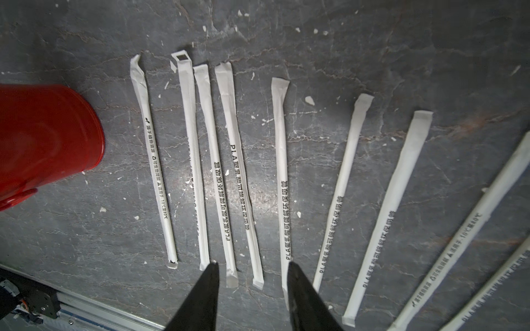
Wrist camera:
[request] What depth would a depth sensor at the camera report for the can? No need to be exact.
[reply] 16cm
[request] For the gripper to line up with the can, what vertical move in the tool frame is needed? No need to be exact.
[reply] 4cm up
[request] left/right distance from the fingertips to the can
No need to be exact.
[reply] 18cm to the left
[request] Relative to the hand, does the printed straws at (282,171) fall on the left or right?
[reply] right
[request] If the hand keeps moving straight where it points, how far until the fingertips are level with the printed straws? No need to be exact.
[reply] 9cm
